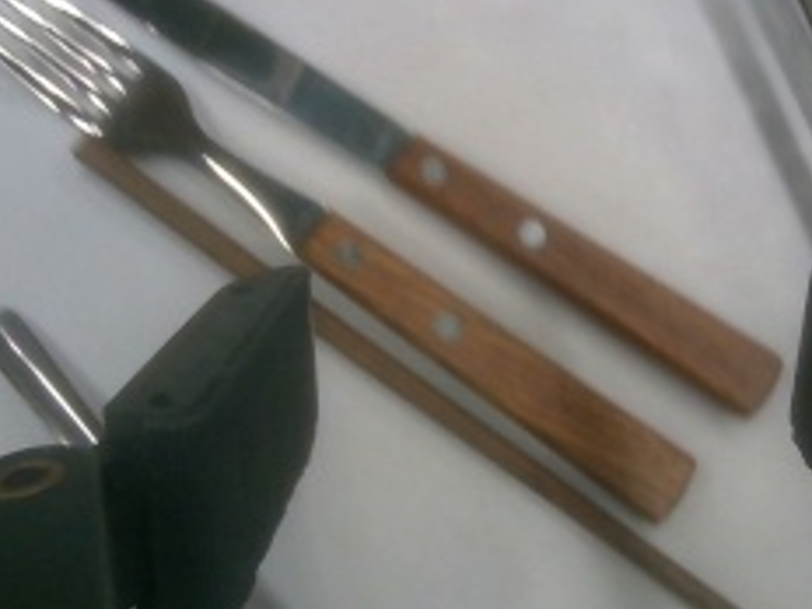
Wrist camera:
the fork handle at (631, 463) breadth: 1.4 cm.
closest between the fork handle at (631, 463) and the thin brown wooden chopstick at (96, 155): The fork handle.
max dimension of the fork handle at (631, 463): 9.7 cm.
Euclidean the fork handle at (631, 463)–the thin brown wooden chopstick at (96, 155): 14.5 cm.
